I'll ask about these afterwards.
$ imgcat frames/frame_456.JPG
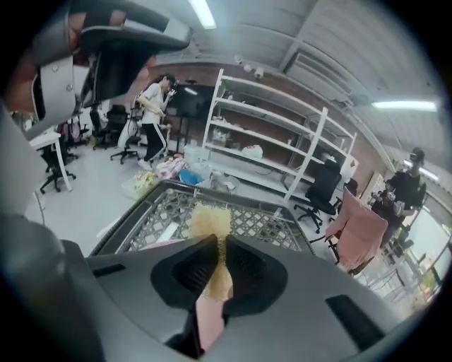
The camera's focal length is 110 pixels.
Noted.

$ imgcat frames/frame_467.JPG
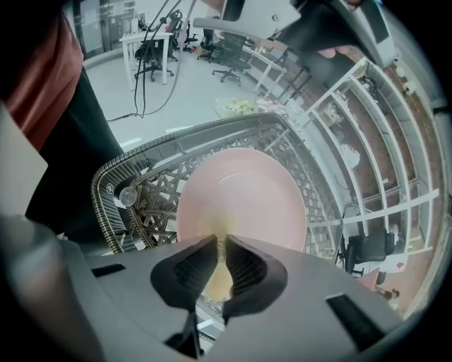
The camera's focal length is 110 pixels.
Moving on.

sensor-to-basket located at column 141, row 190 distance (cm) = 15
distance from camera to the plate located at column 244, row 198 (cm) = 14
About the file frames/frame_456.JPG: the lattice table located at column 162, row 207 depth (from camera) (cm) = 31
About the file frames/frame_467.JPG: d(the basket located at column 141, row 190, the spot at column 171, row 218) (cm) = 7
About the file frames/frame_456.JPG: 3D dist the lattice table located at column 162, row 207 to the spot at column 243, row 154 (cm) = 172
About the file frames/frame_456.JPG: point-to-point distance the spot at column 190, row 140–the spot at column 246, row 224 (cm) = 258
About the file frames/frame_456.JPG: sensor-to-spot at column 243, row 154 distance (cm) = 184
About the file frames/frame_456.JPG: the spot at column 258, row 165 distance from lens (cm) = 248
